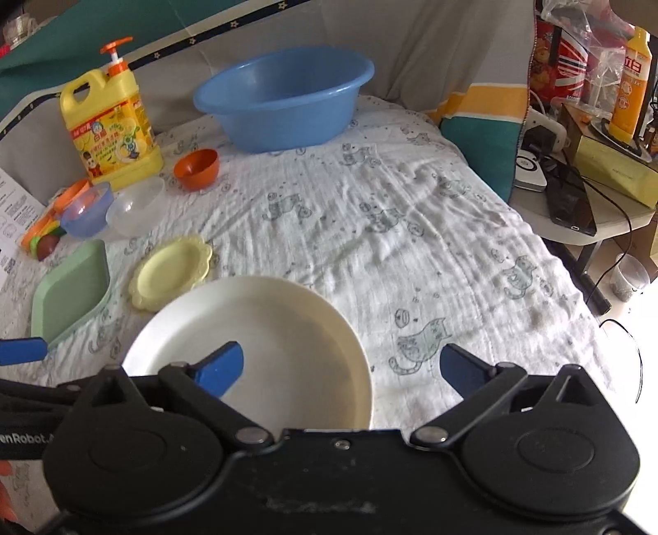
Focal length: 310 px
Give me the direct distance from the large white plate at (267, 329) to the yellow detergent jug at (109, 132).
43.4 cm.
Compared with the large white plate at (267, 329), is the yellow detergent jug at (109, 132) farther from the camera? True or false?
True.
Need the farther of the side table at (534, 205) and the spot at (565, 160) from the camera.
The spot at (565, 160).
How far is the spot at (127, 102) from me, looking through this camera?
33.1 cm.
